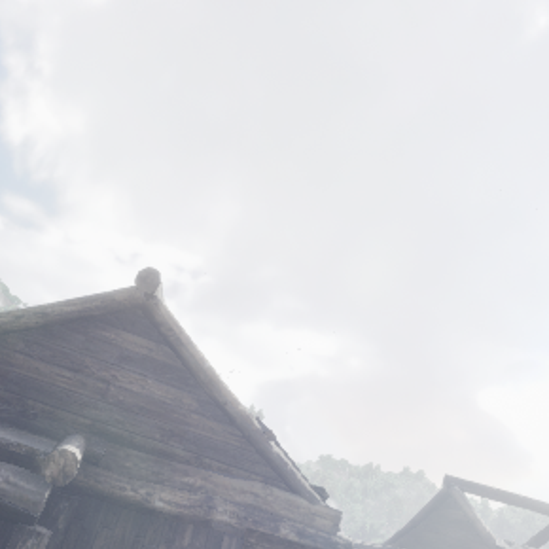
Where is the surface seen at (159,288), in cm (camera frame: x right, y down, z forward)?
(-197, 26, 1069)

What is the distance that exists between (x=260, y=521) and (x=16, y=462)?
3.89 meters

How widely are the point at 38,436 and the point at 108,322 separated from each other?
2.07 m

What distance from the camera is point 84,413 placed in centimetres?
1010

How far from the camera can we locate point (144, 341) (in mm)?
10546

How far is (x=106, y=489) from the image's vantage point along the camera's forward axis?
31.7 ft

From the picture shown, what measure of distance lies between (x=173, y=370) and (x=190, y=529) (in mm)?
2522

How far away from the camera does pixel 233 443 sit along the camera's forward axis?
34.4 feet

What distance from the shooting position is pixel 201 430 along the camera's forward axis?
10.4 meters

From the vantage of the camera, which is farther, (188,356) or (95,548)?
(188,356)

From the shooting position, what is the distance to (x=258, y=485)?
10.3 m

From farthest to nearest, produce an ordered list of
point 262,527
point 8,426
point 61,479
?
point 262,527 → point 8,426 → point 61,479

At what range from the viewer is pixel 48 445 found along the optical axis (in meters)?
8.80

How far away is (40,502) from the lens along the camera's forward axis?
24.4ft

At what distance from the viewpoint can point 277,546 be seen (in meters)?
4.87

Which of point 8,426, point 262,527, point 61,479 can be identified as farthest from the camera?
point 262,527

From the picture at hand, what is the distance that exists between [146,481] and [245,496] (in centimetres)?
162

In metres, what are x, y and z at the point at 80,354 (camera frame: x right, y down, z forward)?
(-3.19, 1.34, 10.28)

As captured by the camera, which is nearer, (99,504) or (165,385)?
(99,504)

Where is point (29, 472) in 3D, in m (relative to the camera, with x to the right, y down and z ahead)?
(-2.99, 2.43, 7.70)

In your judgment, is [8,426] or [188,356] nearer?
[8,426]

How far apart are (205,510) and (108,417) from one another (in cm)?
216

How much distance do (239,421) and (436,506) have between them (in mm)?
14832
